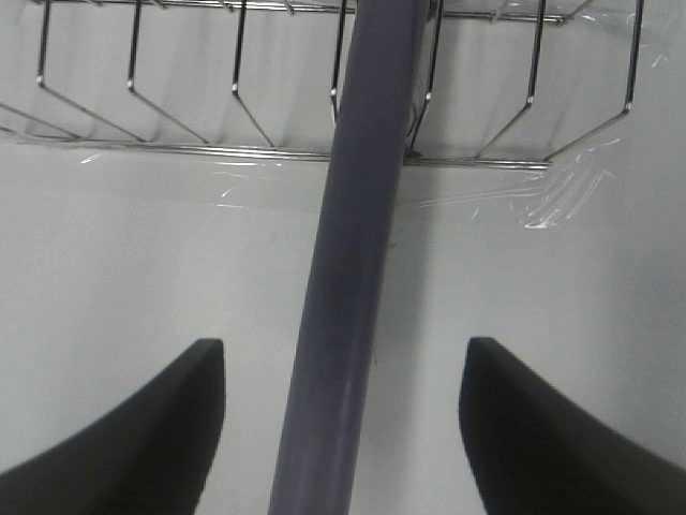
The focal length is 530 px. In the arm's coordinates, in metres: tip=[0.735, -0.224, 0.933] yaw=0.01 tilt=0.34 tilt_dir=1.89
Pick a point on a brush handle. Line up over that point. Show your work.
Brush handle: pixel (348, 269)
Going straight down, the gripper lands at: (362, 312)
Error right in the picture ≈ -0.005 m
Error up in the picture ≈ 0.017 m
Picture right, in the arm's axes = (cos(yaw), sin(yaw)) = (cos(0.01), sin(0.01)) = (1.000, 0.010)
Picture up, in the arm's axes = (-sin(yaw), cos(yaw)) = (-0.010, 1.000)
Move = error right × picture right + error up × picture up = -0.005 × (1.000, 0.010) + 0.017 × (-0.010, 1.000) = (-0.005, 0.017) m
New position = tip + move = (0.735, -0.224) + (-0.005, 0.017) = (0.730, -0.207) m
Distance to move = √((-0.005)² + 0.017²) = 0.018 m
Lined up already (within 0.02 m)? 0.018 < 0.02, so yes
